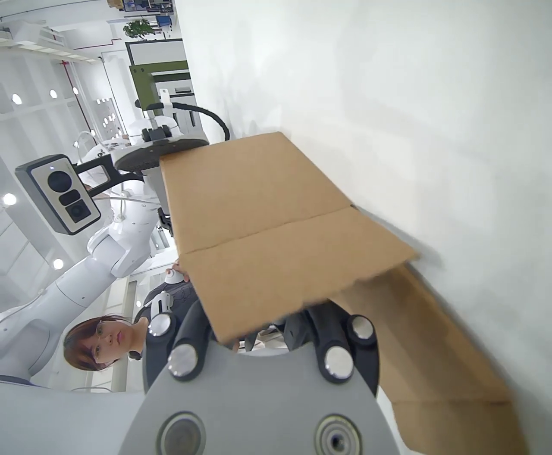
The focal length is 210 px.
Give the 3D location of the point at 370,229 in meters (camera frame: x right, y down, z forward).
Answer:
(0.040, 0.005, 0.080)

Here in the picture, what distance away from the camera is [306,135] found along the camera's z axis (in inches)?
4.28

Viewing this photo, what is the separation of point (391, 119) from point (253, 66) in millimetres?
127

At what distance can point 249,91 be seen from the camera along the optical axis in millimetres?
170

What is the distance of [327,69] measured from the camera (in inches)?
3.14

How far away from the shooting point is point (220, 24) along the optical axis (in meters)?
0.185

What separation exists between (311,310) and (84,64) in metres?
8.202

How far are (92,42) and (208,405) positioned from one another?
26.031 ft

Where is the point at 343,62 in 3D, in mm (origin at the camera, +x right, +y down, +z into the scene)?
(27, -56, 71)

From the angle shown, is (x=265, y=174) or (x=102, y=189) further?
(x=102, y=189)

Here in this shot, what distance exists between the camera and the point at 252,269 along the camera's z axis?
7.3 centimetres

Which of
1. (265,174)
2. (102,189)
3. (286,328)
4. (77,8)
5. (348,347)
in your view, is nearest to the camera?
(348,347)

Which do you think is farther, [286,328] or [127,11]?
[127,11]

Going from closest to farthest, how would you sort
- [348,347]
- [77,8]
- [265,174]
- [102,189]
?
1. [348,347]
2. [265,174]
3. [102,189]
4. [77,8]

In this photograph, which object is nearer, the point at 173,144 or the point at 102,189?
the point at 173,144

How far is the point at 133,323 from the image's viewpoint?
813mm

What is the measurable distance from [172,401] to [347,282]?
0.195ft

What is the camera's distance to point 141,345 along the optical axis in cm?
77.2

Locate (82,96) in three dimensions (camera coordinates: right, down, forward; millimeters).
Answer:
(-5131, -3341, 5311)

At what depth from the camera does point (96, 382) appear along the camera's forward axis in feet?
11.400

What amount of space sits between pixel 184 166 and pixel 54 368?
498.2 cm

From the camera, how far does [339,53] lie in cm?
7.2

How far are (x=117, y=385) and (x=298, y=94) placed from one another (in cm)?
547.1
